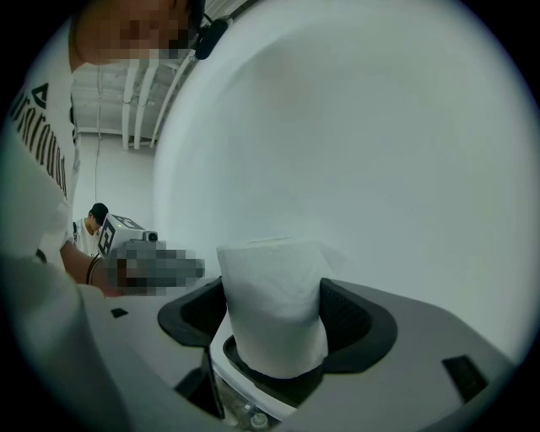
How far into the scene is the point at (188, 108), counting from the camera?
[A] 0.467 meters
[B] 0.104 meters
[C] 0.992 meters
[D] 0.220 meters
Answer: A
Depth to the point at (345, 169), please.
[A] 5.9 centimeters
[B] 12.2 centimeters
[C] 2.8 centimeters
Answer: B
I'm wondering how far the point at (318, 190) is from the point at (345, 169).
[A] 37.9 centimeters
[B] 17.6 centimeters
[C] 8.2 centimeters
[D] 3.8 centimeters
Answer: D
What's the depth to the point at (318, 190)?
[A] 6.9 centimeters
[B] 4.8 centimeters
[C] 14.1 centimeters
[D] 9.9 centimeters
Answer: C
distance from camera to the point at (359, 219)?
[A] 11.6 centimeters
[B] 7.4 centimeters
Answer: A
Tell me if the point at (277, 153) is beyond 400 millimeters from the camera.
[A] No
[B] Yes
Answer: A
